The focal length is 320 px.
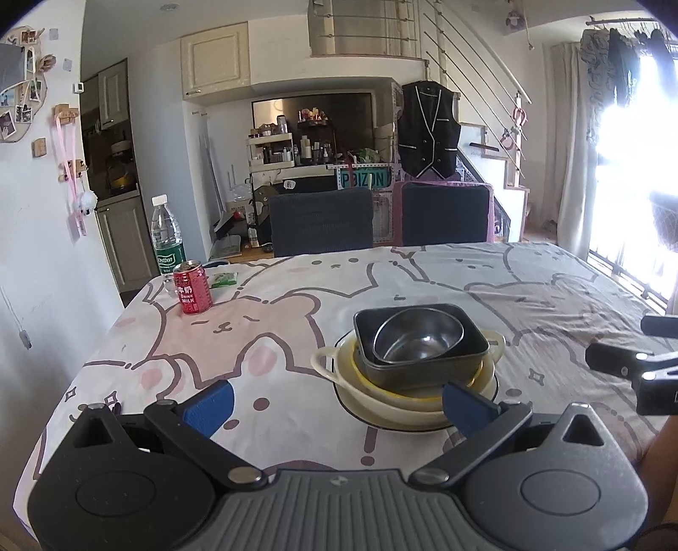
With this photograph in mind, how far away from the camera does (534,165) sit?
2502mm

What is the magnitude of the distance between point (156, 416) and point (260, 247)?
2.44 m

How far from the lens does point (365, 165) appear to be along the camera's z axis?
204.3cm

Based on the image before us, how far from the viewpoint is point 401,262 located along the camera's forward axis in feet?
2.39

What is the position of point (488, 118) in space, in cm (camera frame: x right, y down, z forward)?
(115.0, -146.6, 189.3)

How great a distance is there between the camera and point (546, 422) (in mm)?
80

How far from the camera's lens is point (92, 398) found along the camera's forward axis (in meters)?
0.37

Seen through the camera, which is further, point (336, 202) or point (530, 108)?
point (530, 108)

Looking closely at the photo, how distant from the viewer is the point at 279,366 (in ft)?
1.44

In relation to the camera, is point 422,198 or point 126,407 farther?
point 422,198

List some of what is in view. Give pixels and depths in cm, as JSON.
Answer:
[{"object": "cream handled bowl", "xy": [380, 406], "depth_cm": 28.7}, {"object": "round steel bowl", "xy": [418, 335], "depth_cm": 36.6}, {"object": "dark square metal dish", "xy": [424, 365], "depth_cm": 28.8}, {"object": "cartoon-print tablecloth", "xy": [530, 288], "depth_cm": 59.4}]

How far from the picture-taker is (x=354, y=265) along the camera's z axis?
0.73 m

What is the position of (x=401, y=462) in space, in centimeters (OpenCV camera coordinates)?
(6.5, 15.6, 29.3)

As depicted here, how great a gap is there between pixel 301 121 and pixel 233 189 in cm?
87.3

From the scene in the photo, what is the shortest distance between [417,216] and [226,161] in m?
1.90

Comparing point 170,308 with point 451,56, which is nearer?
point 170,308

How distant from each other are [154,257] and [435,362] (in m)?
2.50

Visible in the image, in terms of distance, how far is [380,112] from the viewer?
7.083 ft
